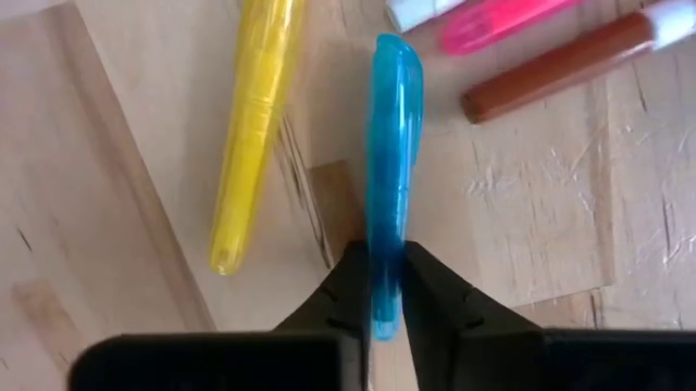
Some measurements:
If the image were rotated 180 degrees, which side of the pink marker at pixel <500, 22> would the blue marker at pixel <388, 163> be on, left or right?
Right.
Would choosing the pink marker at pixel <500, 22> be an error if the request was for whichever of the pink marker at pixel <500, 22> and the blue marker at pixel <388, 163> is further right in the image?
No.
